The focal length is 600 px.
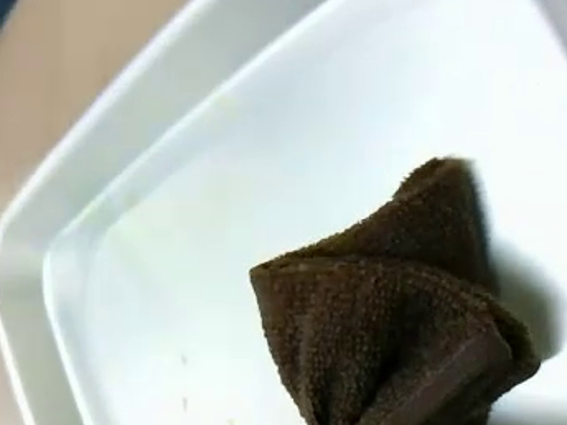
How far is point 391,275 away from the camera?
0.382 feet

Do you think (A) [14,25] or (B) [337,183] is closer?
(B) [337,183]

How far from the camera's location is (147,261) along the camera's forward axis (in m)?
0.23

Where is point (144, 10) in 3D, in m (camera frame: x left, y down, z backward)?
(0.055, -0.080, -0.224)

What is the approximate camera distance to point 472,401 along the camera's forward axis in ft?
0.37

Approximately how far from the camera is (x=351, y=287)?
0.389ft

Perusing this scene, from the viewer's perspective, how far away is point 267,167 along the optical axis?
7.47 inches

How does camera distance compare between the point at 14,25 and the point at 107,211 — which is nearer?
the point at 107,211

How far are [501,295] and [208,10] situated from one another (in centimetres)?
11.4

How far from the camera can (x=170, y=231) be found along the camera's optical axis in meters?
0.22

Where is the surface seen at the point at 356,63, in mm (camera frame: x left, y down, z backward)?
(-20, -43, -166)

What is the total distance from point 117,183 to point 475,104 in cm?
15.0

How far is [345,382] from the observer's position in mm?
116

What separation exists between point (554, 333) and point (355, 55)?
0.305ft

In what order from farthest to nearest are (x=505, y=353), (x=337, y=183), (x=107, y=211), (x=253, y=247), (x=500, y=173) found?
(x=107, y=211)
(x=253, y=247)
(x=337, y=183)
(x=500, y=173)
(x=505, y=353)

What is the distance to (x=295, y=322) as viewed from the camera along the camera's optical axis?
12.5 cm

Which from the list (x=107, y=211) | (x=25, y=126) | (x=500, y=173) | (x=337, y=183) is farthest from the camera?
(x=25, y=126)

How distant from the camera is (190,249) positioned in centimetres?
21.7

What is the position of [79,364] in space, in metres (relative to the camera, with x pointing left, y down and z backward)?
(0.101, 0.072, -0.278)

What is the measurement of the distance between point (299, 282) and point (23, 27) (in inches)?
9.80

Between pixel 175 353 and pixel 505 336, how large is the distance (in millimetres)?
148

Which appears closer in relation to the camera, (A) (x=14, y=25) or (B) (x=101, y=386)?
(B) (x=101, y=386)
